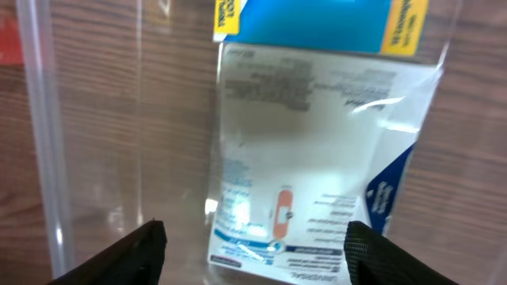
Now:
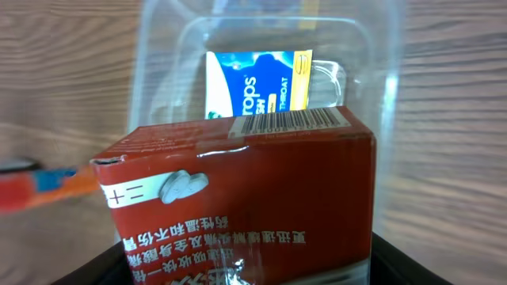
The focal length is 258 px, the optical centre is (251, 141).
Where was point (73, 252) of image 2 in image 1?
[26, 158]
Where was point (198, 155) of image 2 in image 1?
moved
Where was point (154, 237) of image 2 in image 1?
moved
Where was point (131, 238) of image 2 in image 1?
moved
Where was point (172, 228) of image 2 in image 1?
moved
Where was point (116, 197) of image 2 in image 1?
moved
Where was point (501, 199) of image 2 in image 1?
out of view
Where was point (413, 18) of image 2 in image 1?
out of view
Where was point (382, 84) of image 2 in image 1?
out of view
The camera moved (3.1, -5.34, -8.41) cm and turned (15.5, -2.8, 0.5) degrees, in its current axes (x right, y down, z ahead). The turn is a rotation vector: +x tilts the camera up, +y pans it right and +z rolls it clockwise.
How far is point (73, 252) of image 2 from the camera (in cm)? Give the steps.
In image 1: (26, 158)
Lens distortion: small
With the camera's turn undone = (26, 158) rotated by (-15.5, 2.8, -0.5) degrees = (36, 231)
Parallax in x = 36 - 73 = -37 px
Pixels from centre = 36 - 251 = -215 px
Depth = (focal length * move right - pixels from centre * move ahead) / parallax = (258 * 3.1 - (-215) * (-8.41)) / (-37) = (799.8 - 1808.15) / (-37) = -1008.35 / (-37) = 27.3 cm
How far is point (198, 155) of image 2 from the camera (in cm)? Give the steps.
In image 1: it moved, so can't triangulate
Estimated depth ≈ 5.5 cm
